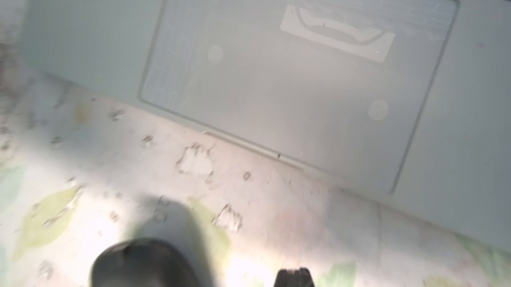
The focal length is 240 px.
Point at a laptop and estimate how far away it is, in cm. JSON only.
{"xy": [408, 52], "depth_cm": 11.4}
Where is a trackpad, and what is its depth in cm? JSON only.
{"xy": [297, 49], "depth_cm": 12.3}
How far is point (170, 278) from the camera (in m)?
0.124
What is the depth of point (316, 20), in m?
0.121
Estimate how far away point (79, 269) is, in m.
0.155
